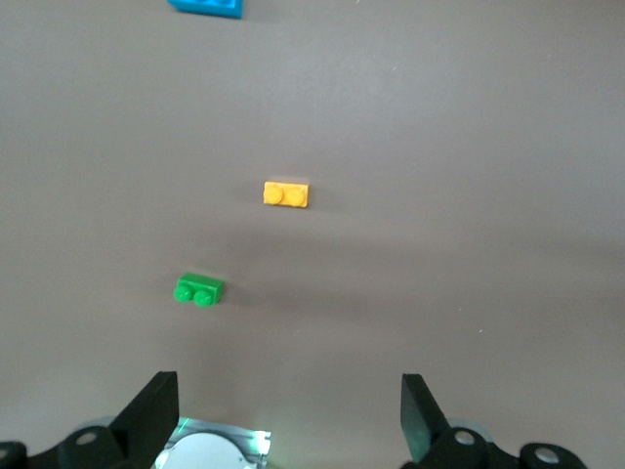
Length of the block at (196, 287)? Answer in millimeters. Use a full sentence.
The object referred to as the block at (196, 287) is roughly 68 mm long.
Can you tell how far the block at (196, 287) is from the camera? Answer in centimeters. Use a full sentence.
The range from the camera to the block at (196, 287) is 57.9 cm.
